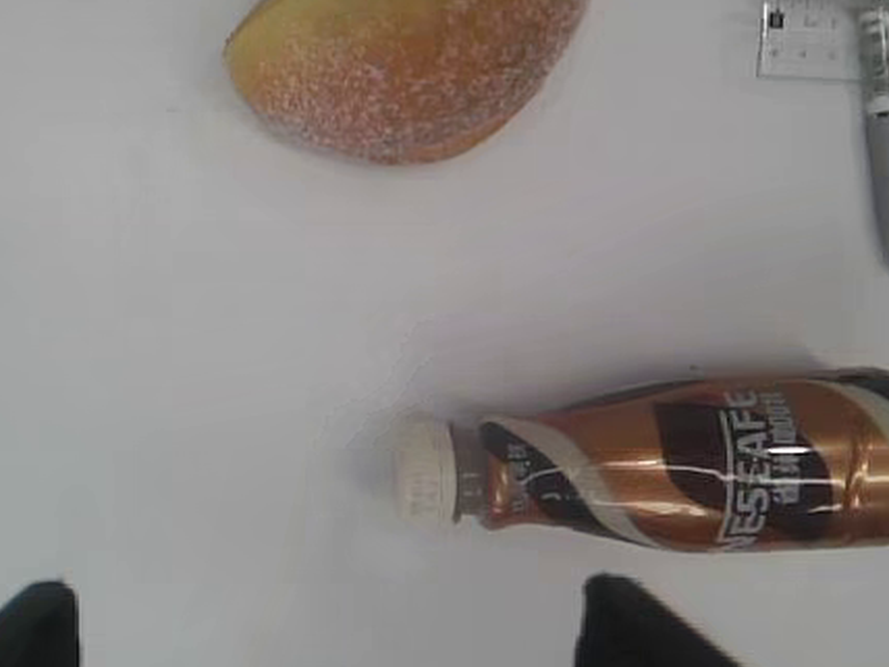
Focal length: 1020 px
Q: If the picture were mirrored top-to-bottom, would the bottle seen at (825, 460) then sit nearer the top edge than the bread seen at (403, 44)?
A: yes
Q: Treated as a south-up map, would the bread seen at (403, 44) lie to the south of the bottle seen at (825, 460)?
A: yes
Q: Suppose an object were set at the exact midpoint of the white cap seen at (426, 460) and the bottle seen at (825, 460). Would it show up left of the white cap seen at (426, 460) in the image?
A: no
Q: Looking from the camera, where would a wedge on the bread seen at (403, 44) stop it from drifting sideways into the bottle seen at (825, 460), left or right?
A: right
